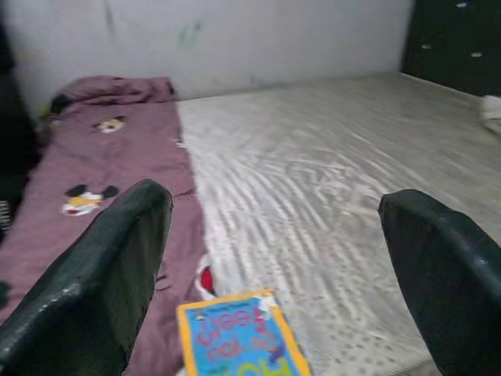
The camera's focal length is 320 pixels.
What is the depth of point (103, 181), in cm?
85.0
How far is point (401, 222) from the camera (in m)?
0.090
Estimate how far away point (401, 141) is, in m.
1.034
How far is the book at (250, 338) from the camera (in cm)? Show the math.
Physical size ≈ 16.2 cm
Endpoints: (183, 350), (291, 332)
Size in pixels = √((291 − 183)² + (350 − 332)²) = 109 px
Depth = focal length × physical size ÷ size in pixels = 320 × 16.2 ÷ 109 = 47.6 cm
